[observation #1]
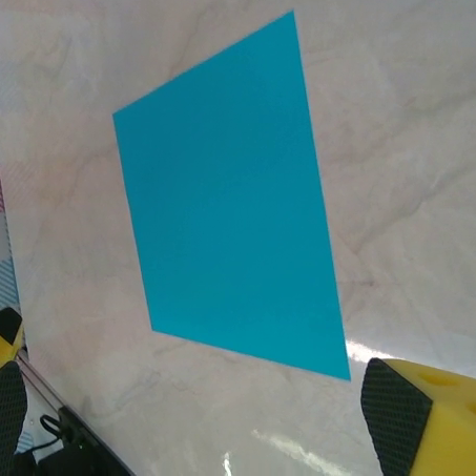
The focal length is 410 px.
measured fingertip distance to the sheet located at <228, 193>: 18 cm
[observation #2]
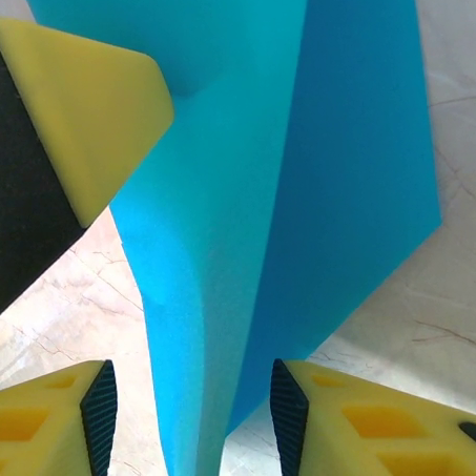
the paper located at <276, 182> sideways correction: right by 2 cm
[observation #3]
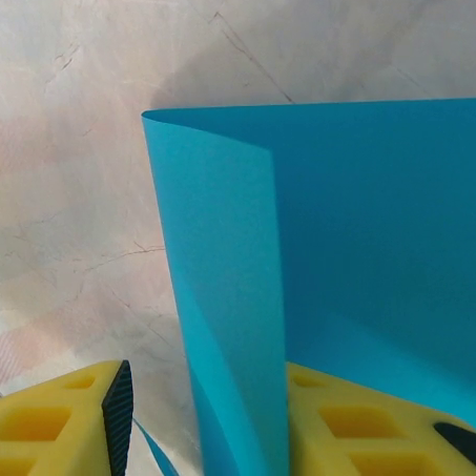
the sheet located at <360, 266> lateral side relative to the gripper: right
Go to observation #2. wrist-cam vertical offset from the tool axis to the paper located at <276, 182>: up by 4 cm
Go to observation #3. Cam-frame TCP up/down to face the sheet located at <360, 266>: up
